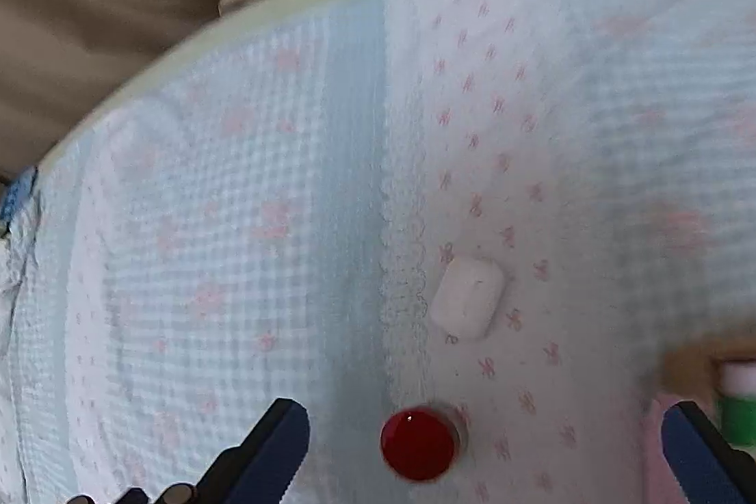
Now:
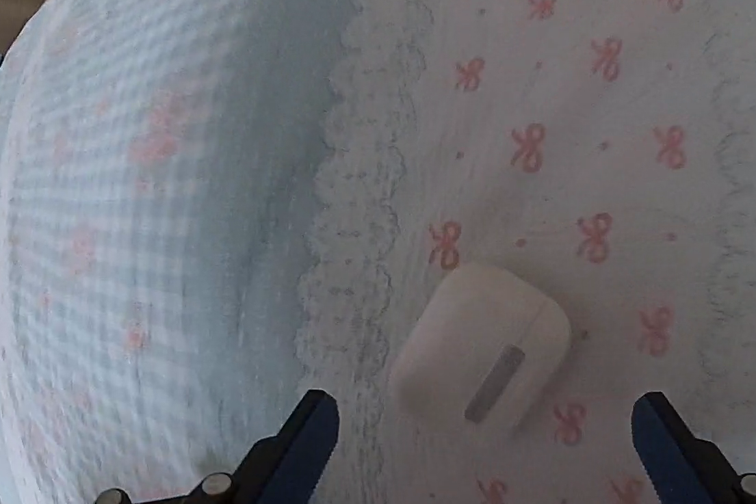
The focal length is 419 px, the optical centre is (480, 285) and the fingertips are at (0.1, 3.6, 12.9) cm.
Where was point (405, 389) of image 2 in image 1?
[437, 316]
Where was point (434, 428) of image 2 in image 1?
[453, 337]
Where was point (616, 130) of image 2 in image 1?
[511, 191]
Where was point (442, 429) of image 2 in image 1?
[456, 337]
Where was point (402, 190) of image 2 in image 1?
[425, 234]
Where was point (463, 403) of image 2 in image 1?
[464, 317]
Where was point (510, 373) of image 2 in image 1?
[482, 300]
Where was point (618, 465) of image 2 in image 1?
[543, 337]
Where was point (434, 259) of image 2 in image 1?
[442, 260]
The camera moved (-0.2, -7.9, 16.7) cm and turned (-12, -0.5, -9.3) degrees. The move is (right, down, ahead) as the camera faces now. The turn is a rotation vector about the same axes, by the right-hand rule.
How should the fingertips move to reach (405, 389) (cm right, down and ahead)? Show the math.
Same point in image 1: (437, 316)
Lens distortion: small
With the camera's turn undone = (437, 316) rotated by (12, 0.5, 9.3) degrees = (443, 221)
Parallax in y = 221 - 389 = -168 px
Pixels from centre = 221 - 285 = -64 px
Depth = (focal length * move down - pixels from centre * move ahead) / parallax = (419 * (-7.9) - (-64) * 16.7) / (-168) = (-3310.1 - (-1068.8)) / (-168) = -2241.3 / (-168) = 13.3 cm
Right of the camera: about -2.5 cm
Down from the camera: about 3.4 cm
Offset = (right, down, depth) - fingertips = (-2.5, 3.4, 13.3) - (0.1, 3.6, 12.9) = (-2.6, -0.2, 0.4) cm
Between the fingers? maybe
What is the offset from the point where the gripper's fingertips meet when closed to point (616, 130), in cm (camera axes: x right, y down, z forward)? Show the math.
Same point in image 1: (511, 191)
Lens distortion: too large to triangulate
Depth: about 12.3 cm
Right of the camera: about 4.3 cm
Down from the camera: about -5.0 cm
Offset = (right, down, depth) - fingertips = (4.3, -5.0, 12.3) - (0.1, 3.6, 12.9) = (4.2, -8.6, -0.6) cm
Between the fingers? no
